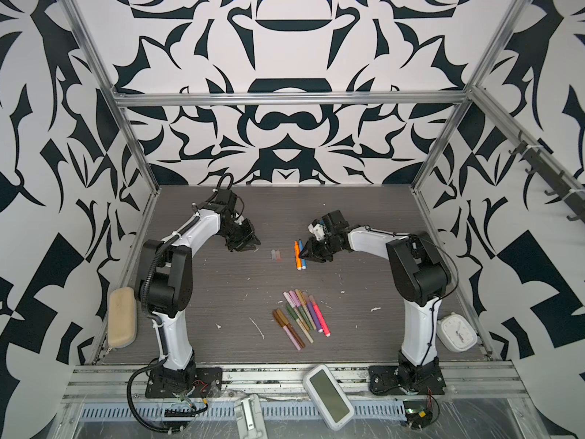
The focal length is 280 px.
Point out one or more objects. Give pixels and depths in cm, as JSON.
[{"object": "pink red highlighter pen", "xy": [319, 315], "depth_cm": 86.4}, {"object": "white tablet device", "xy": [329, 399], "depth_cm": 69.0}, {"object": "small circuit board", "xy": [418, 413], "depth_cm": 71.3}, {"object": "aluminium horizontal back bar", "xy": [115, 96], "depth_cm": 92.8}, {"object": "purple highlighter pen", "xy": [310, 303], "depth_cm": 88.9}, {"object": "white bracket front rail", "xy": [251, 424], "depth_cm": 67.5}]
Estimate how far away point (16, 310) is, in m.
0.599
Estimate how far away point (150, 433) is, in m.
0.681
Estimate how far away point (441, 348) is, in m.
0.812
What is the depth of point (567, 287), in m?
0.635
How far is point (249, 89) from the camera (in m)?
0.943
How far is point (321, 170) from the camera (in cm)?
122.2
